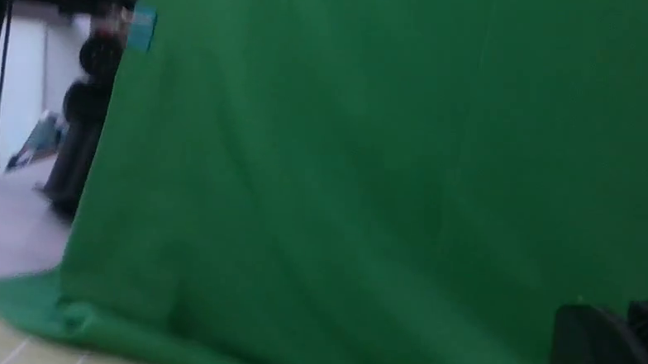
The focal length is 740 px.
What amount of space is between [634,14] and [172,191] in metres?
0.416

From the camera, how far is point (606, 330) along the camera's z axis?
104 mm

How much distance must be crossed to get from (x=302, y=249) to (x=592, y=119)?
0.269 m

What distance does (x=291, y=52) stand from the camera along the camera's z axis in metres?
0.646

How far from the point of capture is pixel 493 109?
62.5 cm

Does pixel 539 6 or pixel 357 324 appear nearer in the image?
pixel 539 6

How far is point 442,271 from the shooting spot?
660 mm

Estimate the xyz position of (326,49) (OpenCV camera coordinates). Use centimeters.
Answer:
(0.3, -11.4, 63.9)

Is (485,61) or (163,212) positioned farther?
(163,212)

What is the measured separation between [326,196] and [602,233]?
9.27 inches

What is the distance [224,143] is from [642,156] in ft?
1.159

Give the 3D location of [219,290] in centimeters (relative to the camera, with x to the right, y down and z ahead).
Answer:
(-9.5, 9.9, 68.2)

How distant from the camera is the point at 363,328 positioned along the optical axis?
26.08 inches

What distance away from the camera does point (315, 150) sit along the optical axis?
25.82 inches

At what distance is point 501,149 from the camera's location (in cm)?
63.0

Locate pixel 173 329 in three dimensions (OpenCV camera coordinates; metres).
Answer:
(-0.138, 0.136, 0.690)

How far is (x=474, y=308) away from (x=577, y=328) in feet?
1.872

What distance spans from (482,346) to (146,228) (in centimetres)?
31.9

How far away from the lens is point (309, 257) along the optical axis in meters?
0.663

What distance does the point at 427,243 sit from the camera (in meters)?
0.657
